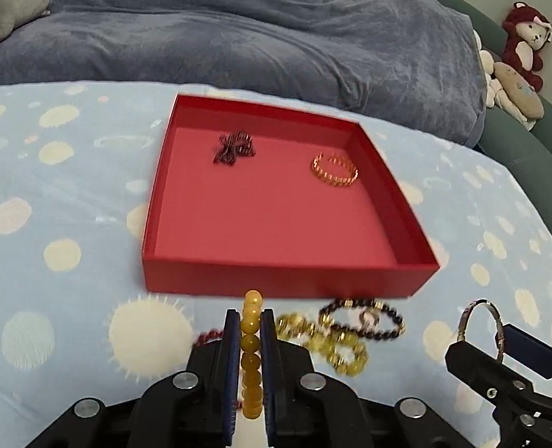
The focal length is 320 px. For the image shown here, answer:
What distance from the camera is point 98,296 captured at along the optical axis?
8.29 inches

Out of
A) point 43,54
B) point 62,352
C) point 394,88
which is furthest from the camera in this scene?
point 394,88

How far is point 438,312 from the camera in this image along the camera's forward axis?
0.287 meters

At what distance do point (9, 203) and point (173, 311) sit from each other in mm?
205

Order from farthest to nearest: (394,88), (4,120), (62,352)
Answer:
1. (394,88)
2. (4,120)
3. (62,352)

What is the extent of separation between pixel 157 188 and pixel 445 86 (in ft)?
4.095

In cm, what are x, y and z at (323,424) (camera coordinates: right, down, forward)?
(1.1, 4.4, 6.1)

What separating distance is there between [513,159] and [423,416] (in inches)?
51.75

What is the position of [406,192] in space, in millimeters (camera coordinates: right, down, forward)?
(179, -44, 418)

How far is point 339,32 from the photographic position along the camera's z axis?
3.656 ft

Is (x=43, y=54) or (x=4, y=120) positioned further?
(x=43, y=54)

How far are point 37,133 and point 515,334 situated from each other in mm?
520

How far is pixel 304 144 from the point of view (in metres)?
0.423

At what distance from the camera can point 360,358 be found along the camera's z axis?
0.758 ft

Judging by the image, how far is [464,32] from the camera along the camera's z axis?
1137 mm

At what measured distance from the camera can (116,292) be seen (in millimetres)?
218

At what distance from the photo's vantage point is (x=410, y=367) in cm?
23.8

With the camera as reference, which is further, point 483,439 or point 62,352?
point 483,439

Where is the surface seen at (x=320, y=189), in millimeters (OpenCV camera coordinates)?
(51, -40, 366)

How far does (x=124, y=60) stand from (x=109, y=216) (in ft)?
2.287

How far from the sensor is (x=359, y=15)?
111.2cm

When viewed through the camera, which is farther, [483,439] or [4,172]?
[4,172]

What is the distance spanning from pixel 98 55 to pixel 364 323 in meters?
0.910
